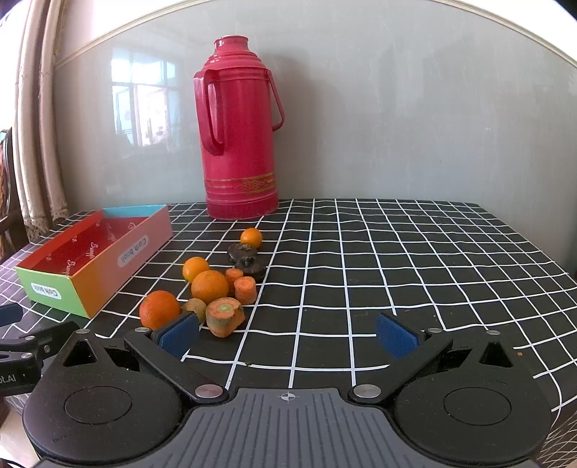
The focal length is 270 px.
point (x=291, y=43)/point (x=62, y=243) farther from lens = Point (x=291, y=43).
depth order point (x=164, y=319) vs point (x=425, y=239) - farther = Point (x=425, y=239).
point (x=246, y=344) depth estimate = 22.5 cm.
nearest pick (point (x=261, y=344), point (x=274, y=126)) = Point (x=261, y=344).
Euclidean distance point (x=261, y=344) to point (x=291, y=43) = 60.4 cm.
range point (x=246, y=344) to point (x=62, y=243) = 37.9 cm.
